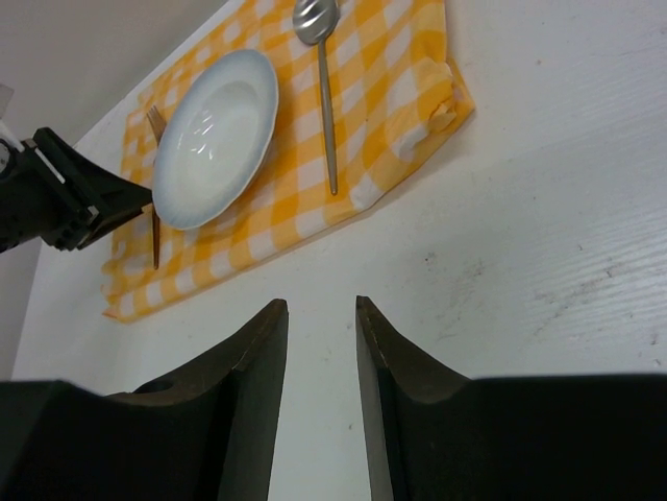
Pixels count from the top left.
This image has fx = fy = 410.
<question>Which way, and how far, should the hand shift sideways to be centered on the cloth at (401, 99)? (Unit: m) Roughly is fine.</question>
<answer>0.05 m to the right.</answer>
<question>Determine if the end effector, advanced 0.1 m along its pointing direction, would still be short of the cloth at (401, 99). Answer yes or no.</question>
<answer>yes</answer>
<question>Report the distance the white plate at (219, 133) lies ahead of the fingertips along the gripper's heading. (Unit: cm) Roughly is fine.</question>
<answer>28 cm from the fingertips.</answer>
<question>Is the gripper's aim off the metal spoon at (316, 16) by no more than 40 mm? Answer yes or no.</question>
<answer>yes</answer>
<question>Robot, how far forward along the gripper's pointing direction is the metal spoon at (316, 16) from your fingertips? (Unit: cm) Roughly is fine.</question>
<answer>Looks like 32 cm.</answer>
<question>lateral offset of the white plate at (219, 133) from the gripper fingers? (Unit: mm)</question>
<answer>112 mm to the left, roughly.</answer>
